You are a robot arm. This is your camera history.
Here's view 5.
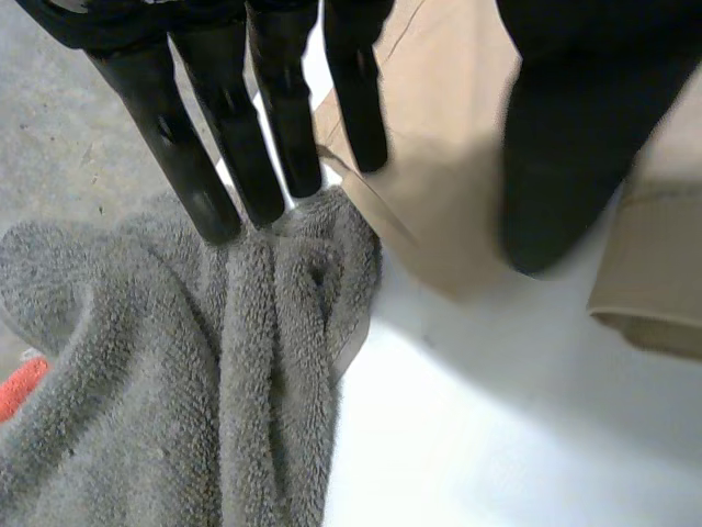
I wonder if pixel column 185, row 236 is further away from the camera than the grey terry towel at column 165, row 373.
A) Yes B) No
A
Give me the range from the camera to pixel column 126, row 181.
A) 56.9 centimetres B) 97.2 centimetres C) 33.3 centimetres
A
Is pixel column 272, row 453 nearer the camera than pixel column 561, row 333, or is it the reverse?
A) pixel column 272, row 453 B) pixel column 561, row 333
B
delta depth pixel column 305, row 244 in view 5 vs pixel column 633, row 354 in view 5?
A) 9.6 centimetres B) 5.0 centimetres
A
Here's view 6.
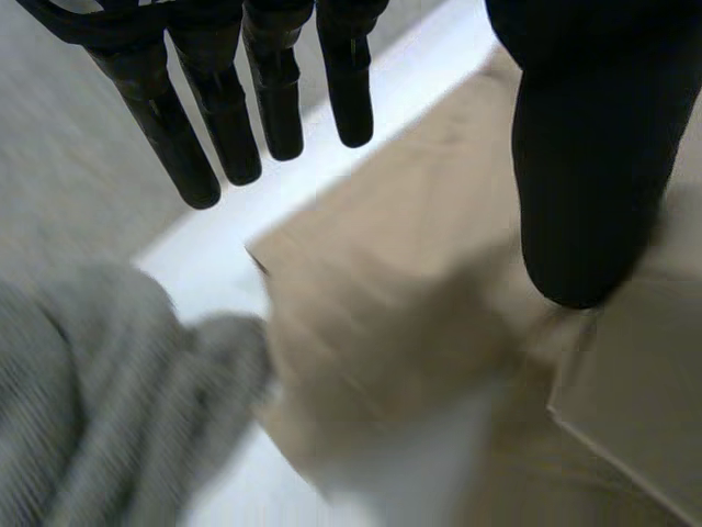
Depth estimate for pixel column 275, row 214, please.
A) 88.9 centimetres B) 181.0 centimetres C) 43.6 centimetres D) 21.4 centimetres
C
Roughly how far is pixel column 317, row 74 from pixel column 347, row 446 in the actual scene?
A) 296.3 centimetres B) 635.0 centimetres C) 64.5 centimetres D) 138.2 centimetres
C
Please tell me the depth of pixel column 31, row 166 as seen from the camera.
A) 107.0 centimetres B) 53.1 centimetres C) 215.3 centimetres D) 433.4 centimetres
B
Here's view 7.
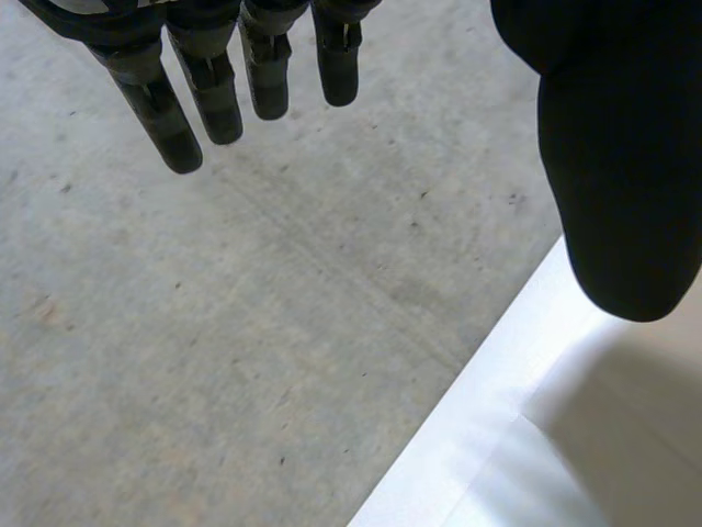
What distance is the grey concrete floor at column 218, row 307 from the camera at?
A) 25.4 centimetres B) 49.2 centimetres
B
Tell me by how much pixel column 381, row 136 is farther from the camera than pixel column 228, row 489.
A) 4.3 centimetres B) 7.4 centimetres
B
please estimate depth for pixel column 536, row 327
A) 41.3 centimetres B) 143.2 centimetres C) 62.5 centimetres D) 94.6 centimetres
A
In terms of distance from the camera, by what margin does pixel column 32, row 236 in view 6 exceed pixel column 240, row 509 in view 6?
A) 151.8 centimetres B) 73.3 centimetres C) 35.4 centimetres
C
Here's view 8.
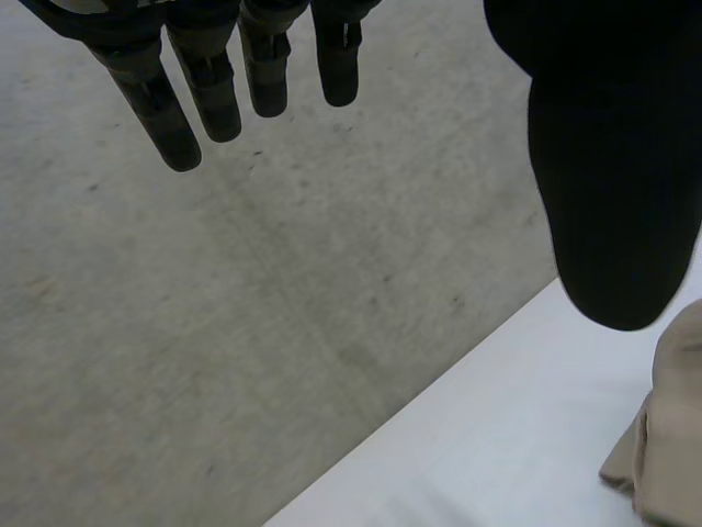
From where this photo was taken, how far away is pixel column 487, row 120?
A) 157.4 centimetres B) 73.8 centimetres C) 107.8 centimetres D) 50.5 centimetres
B
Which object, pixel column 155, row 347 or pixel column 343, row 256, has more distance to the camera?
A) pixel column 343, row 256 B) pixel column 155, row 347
A
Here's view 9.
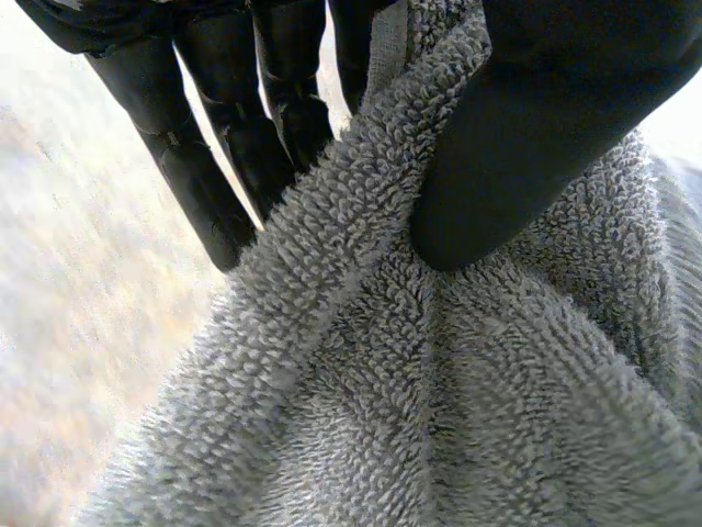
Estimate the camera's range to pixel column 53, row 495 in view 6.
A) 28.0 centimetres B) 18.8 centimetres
B
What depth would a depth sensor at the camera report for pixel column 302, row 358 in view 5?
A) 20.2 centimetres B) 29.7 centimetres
A
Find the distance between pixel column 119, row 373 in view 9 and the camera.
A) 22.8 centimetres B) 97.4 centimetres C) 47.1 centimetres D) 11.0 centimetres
C
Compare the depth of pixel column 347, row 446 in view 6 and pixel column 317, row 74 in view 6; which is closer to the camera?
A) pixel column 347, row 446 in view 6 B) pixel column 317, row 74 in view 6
A
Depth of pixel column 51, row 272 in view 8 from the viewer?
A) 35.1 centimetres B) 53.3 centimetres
B
